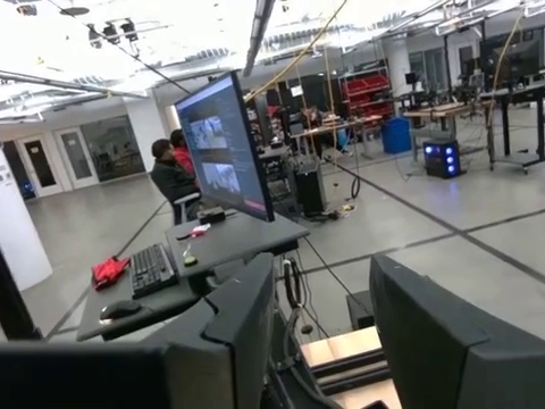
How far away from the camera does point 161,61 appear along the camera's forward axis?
5.360 m

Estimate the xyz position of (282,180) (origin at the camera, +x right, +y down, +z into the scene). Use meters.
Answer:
(0.131, -0.317, 4.788)

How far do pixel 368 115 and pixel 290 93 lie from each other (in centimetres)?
130.7

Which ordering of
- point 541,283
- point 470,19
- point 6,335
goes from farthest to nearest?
point 470,19 > point 541,283 > point 6,335

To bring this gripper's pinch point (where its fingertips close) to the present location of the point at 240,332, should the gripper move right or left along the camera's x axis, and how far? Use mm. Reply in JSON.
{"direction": "left", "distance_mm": 21}

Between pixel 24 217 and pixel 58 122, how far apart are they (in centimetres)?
241.0

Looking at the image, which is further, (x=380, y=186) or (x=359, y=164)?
(x=359, y=164)

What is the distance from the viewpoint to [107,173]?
6018 mm

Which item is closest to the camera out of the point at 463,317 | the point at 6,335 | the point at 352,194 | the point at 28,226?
the point at 463,317

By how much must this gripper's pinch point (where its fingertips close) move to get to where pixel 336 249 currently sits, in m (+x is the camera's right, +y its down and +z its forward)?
(0.595, 0.404, 3.355)

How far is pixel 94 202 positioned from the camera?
605.6cm

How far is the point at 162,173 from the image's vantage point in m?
3.508

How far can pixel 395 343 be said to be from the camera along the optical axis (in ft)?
0.278

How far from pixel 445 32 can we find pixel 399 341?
6449mm

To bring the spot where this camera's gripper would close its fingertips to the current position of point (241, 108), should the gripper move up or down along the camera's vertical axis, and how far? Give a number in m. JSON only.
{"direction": "up", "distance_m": 0.274}

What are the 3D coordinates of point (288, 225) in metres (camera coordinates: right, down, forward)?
(0.063, 0.078, 1.370)

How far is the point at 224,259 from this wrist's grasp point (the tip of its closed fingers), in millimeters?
1122

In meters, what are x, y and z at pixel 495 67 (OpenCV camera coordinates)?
(2.552, -1.565, 4.078)

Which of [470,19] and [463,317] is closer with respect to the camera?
[463,317]

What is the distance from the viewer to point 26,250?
3.934 meters

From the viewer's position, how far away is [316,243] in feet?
12.110

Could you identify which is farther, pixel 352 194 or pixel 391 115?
pixel 391 115

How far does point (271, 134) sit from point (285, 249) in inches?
95.22

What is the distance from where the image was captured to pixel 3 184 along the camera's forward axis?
377.7 cm

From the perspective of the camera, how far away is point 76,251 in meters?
4.766

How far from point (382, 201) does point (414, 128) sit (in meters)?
2.170

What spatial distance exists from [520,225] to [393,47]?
3.624 metres
